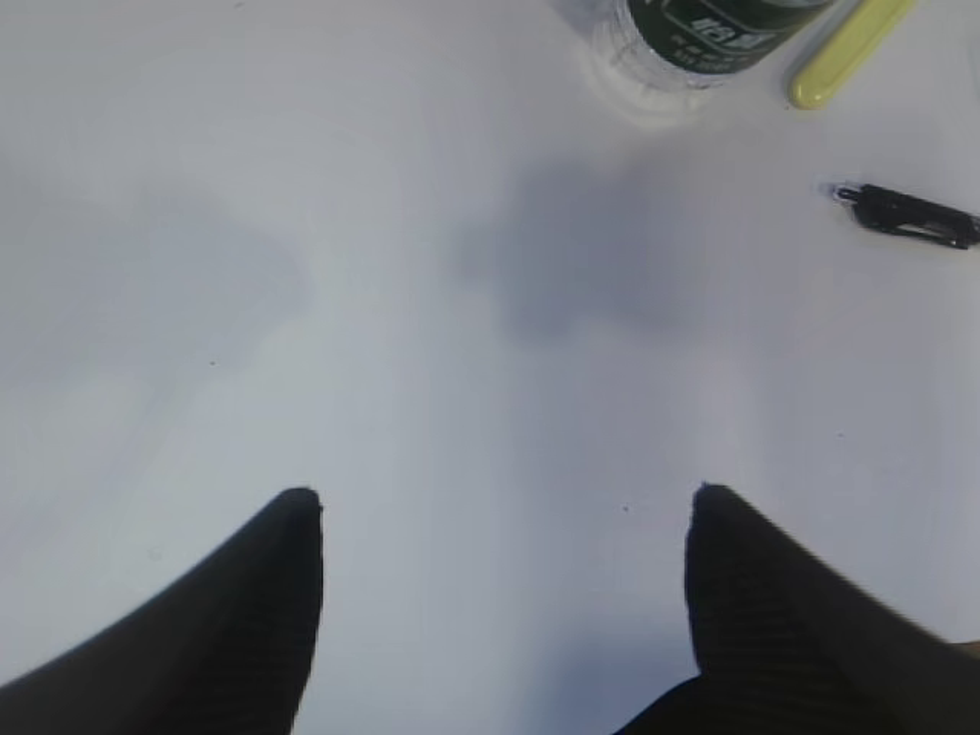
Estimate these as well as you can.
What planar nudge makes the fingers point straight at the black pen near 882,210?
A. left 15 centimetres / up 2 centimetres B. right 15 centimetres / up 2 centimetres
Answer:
B
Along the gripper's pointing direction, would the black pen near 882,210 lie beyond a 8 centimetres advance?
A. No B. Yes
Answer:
B
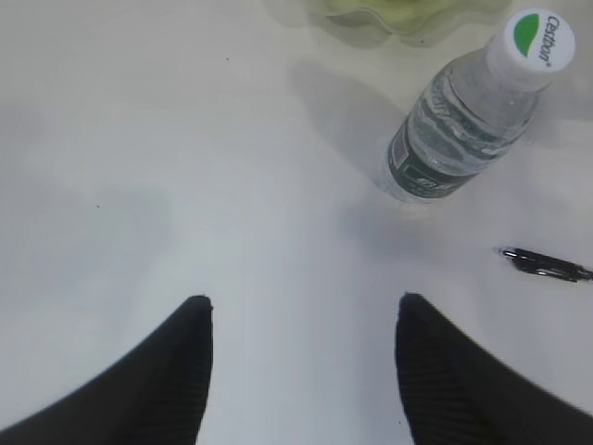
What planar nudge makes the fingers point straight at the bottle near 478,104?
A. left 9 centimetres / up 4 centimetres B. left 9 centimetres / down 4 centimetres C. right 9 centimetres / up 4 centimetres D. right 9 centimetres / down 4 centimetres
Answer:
C
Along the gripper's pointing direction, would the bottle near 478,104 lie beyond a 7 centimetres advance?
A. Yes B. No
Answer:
A
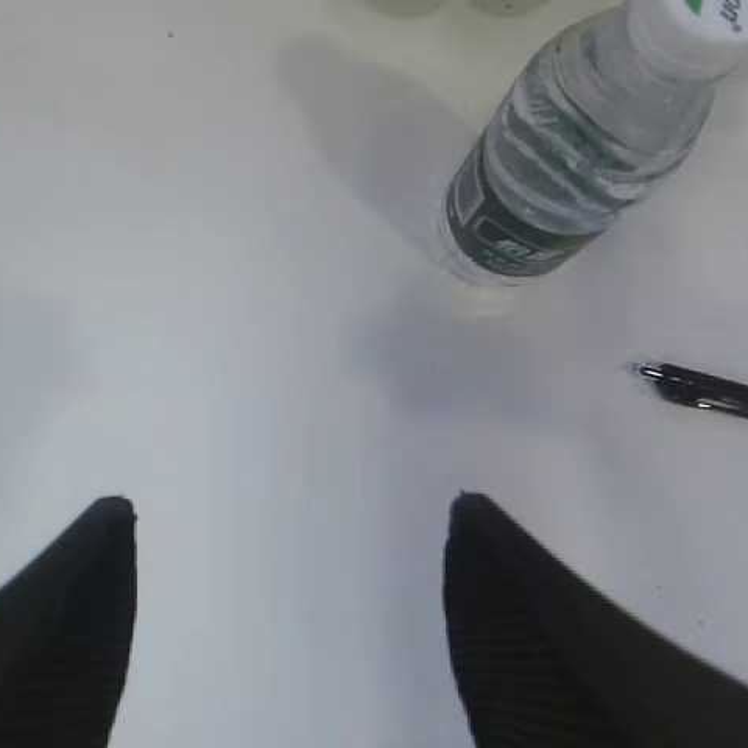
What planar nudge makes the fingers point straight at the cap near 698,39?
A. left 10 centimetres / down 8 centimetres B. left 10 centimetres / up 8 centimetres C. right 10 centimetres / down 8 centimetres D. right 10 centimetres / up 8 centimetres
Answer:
D
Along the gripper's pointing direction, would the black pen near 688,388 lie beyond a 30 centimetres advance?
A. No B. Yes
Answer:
A
